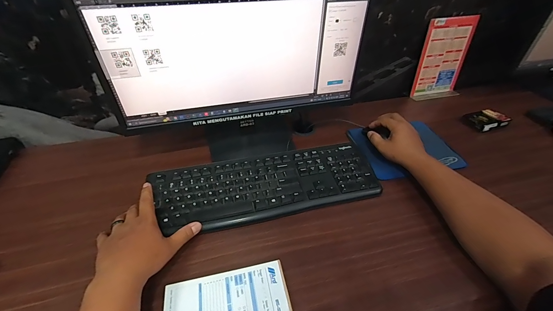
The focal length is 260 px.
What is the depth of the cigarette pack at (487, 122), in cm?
67.4
